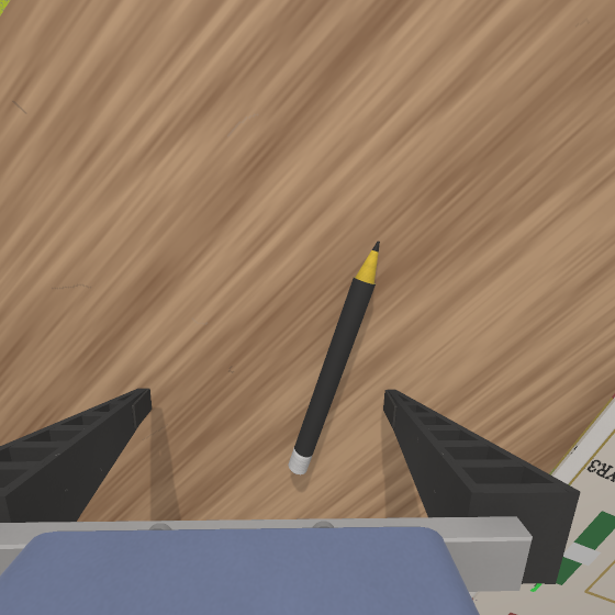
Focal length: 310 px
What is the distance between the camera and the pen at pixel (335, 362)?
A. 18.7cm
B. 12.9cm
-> B.
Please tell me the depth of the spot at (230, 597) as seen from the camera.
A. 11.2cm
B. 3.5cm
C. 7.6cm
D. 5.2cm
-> D.
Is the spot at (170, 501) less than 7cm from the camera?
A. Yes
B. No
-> B.
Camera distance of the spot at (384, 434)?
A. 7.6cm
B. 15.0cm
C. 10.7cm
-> B.
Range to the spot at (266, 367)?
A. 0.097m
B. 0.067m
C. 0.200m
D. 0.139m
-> D.
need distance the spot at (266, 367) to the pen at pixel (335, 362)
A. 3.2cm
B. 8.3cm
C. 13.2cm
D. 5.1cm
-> A.
